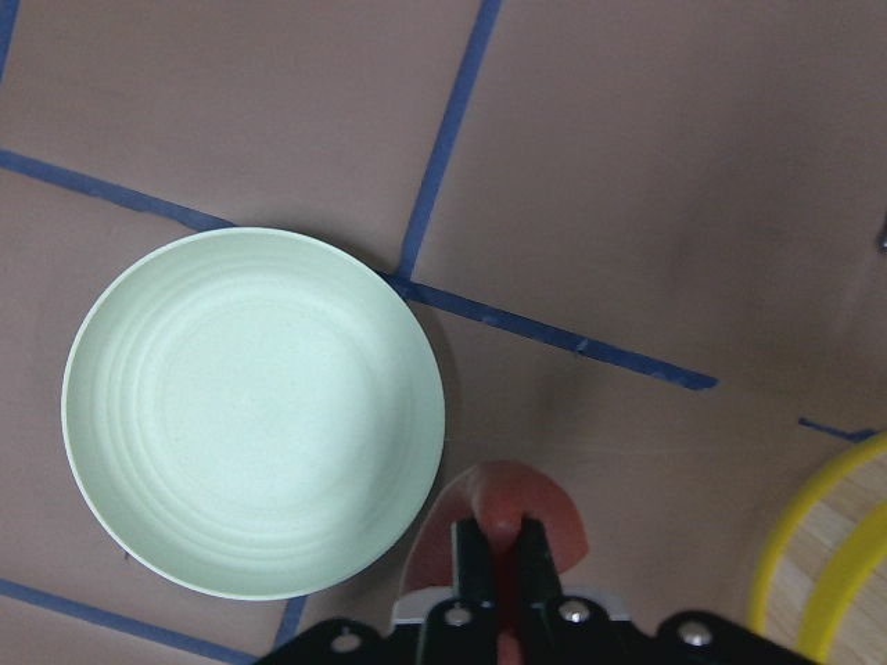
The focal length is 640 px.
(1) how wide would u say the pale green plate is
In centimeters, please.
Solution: I'd say 21 centimeters.
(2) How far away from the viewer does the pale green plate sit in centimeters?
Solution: The pale green plate sits about 38 centimeters away.
